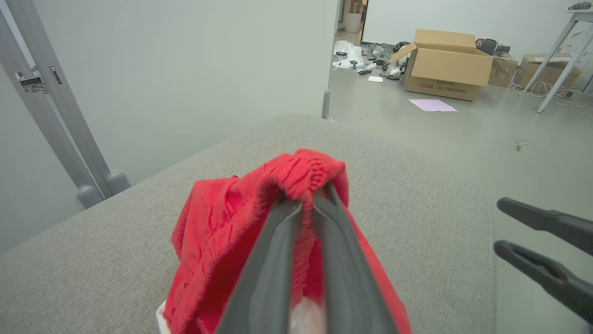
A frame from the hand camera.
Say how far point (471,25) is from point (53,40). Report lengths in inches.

About 130 inches apart.

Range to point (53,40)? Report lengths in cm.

Somewhere near 39 centimeters.

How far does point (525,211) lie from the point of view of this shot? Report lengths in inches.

Roughly 6 inches from the viewpoint.

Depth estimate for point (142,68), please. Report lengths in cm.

Its depth is about 53 centimeters.

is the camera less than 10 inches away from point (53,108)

No

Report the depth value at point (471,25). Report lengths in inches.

About 93 inches.

